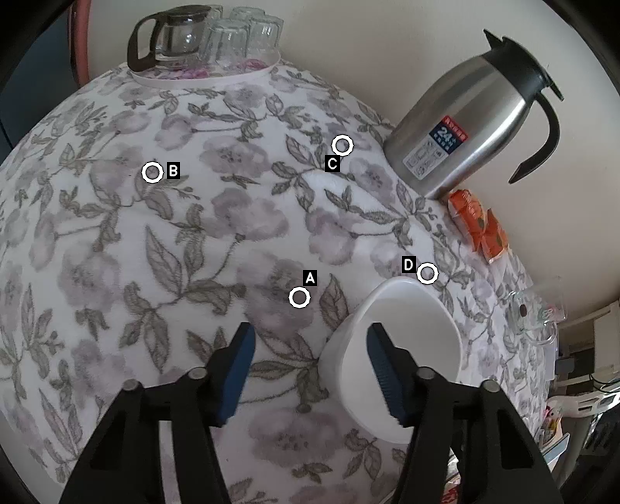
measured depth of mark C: 11.0 in
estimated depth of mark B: 7.0 in
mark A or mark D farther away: Mark D
